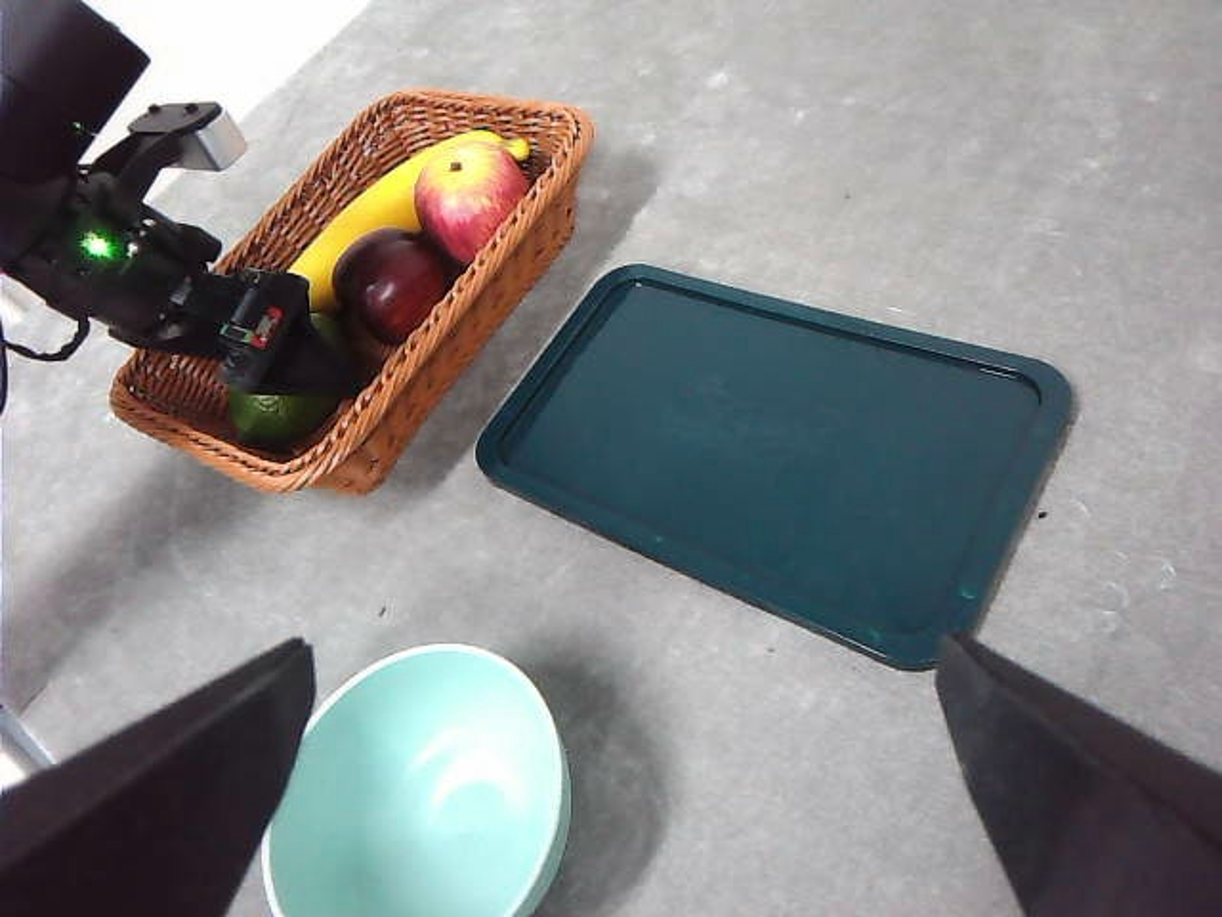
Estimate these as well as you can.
[request] How much jaw opening does the red apple at pixel x=468, y=190 require (m)? Use a full sentence.
[reply] For the red apple at pixel x=468, y=190, the width is 0.066m.
[request] Find the depth of the dark green tray at pixel x=837, y=469. I need it in m. Use a full sentence.
[reply] The z-distance from the camera to the dark green tray at pixel x=837, y=469 is 0.406m.
[request] The red apple at pixel x=468, y=190 — depth (m)? Use a full sentence.
[reply] Judging by eye, the red apple at pixel x=468, y=190 is 0.498m from the camera.
[request] For this image, determine the depth of the brown wicker basket at pixel x=172, y=396. I need it in m. Use a full sentence.
[reply] The brown wicker basket at pixel x=172, y=396 lies at roughly 0.532m from the camera.
